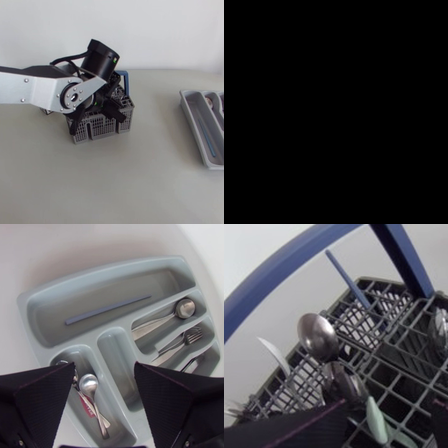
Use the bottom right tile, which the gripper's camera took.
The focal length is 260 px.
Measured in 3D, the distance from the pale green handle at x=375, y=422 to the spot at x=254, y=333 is 44.5 centimeters.
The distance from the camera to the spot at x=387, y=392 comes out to 15.5 centimeters.
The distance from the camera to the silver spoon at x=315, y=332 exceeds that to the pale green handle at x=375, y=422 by 4.8 centimeters.
